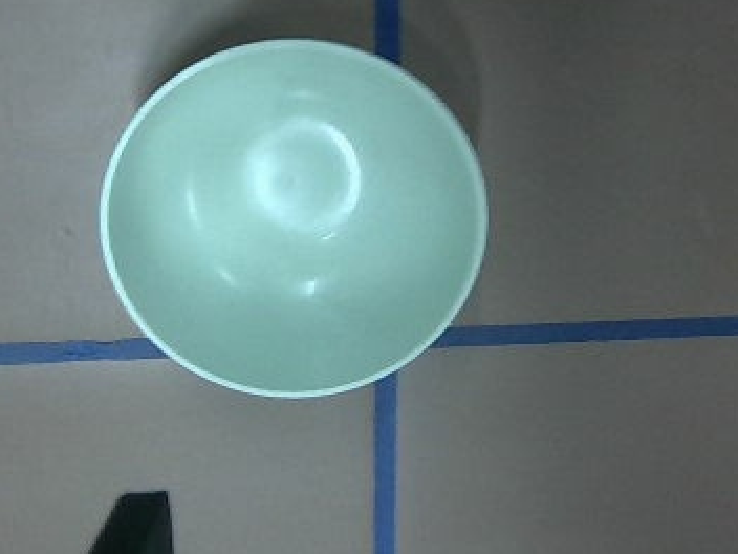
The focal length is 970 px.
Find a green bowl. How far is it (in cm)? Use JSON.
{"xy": [294, 212], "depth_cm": 39.5}
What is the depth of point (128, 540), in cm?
12.9
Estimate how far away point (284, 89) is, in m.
0.373
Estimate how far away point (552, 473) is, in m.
0.453
